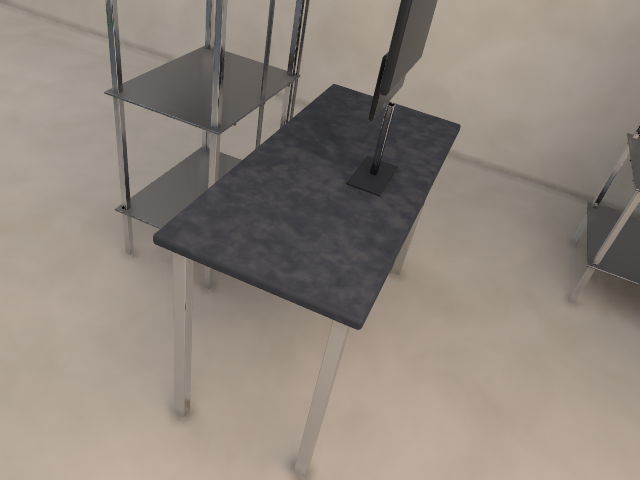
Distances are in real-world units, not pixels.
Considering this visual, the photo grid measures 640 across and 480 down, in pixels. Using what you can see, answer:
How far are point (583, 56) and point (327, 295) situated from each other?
231.8cm

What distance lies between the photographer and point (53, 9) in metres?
3.83

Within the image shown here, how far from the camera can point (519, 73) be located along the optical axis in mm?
2868

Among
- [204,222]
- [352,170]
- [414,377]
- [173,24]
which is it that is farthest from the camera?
[173,24]

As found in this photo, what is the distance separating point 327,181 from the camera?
1459 millimetres

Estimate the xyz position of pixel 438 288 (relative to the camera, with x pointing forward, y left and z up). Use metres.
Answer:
(2.267, -0.501, -0.205)

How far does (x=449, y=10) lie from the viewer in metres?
2.84

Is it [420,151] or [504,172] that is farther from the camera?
[504,172]

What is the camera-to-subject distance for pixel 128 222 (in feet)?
6.63

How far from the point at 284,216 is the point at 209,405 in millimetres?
719

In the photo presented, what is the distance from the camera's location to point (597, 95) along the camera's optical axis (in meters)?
2.78

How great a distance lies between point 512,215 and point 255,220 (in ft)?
6.37

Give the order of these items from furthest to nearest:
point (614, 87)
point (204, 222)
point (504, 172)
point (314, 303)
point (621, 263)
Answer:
point (504, 172) > point (614, 87) > point (621, 263) > point (204, 222) > point (314, 303)

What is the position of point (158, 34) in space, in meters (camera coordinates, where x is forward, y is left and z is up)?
(3.607, 1.086, 1.382)

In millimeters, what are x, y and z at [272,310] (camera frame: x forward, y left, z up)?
(2013, 178, -265)

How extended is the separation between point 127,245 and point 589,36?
7.849ft

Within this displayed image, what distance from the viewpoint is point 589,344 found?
215.0 centimetres

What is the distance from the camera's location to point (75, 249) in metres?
2.10

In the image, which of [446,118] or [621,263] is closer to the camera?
[621,263]

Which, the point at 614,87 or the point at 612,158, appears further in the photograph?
the point at 612,158

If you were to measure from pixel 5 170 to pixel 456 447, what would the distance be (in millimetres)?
2206

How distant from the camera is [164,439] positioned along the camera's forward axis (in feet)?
5.08

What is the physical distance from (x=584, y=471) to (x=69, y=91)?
122.33 inches
